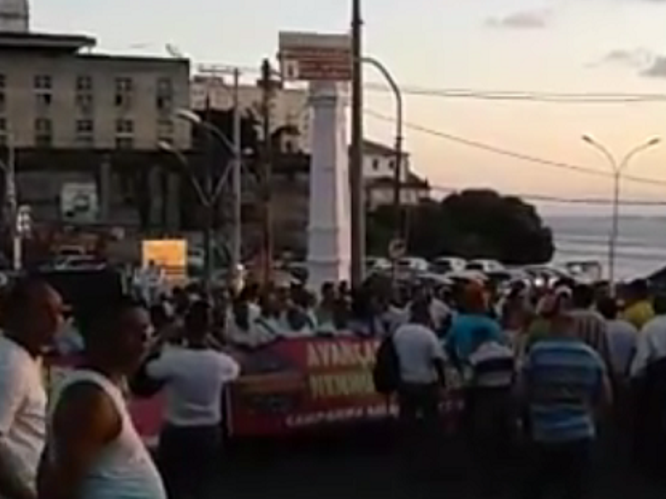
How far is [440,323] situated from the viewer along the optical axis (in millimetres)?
19854

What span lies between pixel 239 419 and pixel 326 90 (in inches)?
717

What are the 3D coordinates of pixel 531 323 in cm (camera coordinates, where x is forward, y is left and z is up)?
(1475, -130, -48)

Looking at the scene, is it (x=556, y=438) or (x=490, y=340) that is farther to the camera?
(x=490, y=340)

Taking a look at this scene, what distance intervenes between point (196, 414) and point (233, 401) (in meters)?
6.00

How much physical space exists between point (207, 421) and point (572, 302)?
297 cm

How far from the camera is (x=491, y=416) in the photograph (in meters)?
16.0

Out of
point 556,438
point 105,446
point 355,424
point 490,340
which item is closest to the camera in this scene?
point 105,446

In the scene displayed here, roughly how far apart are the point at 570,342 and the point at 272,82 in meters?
67.3

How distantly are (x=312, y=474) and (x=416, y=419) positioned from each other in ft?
5.00

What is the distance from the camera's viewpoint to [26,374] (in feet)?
24.4

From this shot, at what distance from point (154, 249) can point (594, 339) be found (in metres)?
56.3

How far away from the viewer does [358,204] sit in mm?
36736

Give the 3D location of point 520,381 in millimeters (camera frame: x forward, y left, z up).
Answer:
(13176, -1097, -770)

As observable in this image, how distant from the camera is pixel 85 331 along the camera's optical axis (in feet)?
24.7

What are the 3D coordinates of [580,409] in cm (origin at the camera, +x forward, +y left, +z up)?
(1243, -136, -89)

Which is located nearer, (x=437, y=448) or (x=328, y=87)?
(x=437, y=448)

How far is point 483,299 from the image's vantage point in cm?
1662

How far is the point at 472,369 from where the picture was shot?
16020mm

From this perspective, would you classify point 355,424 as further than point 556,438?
Yes

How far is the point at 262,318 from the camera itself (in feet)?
69.8

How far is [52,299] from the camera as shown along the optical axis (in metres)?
7.48

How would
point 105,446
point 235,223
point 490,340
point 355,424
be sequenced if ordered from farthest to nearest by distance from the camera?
point 235,223 → point 355,424 → point 490,340 → point 105,446
